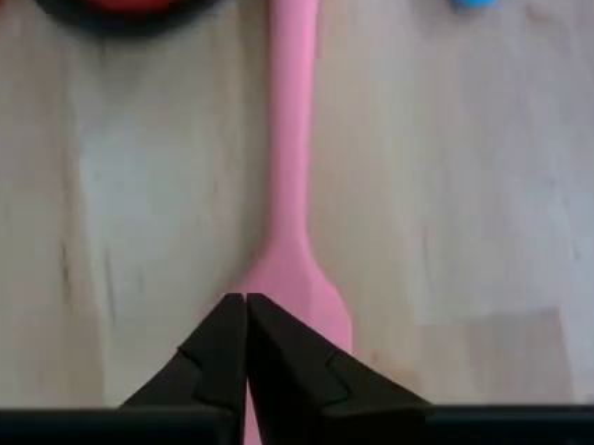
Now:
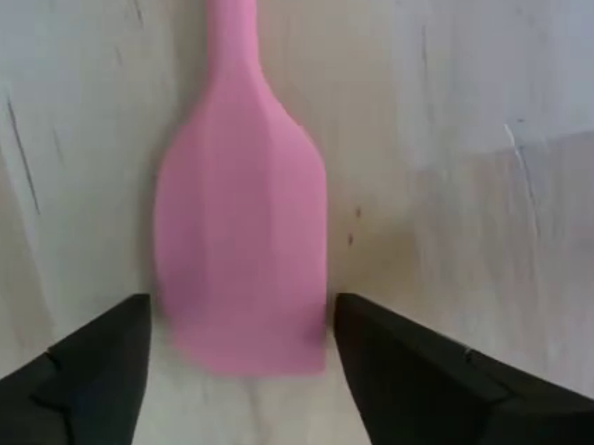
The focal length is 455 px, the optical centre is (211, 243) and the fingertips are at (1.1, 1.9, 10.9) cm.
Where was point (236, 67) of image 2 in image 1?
[286, 242]
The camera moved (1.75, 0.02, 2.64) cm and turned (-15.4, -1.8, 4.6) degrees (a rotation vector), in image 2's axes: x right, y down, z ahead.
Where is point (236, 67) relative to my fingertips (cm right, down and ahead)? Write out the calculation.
In image 1: (286, 242)
Lens distortion: small
With the camera's turn undone = (286, 242) rotated by (15.4, 1.8, -4.6) degrees = (299, 109)
Shift in x = 299 − 236 = 63 px
Pixels from centre = 299 − 211 = 88 px
Depth = (focal length × move right − pixels from centre × move ahead) / shift = (455 × 1.75 − 88 × 2.64) / 63 = (796.25 − 232.32) / 63 = 563.93 / 63 = 9.0 cm
Right of the camera = (x − centre x) × depth / focal length = (236 − 211) × 9.0 / 455 = 0.5 cm
Down from the camera = (y − centre y) × depth / focal length = (67 − 243) × 9.0 / 455 = -3.5 cm
From the fingertips = (right, down, depth) − fingertips = (0.5, -3.5, 9.0) − (1.1, 1.9, 10.9) = (-0.6, -5.4, -1.9) cm
Would the fingertips close on that exact spot? no
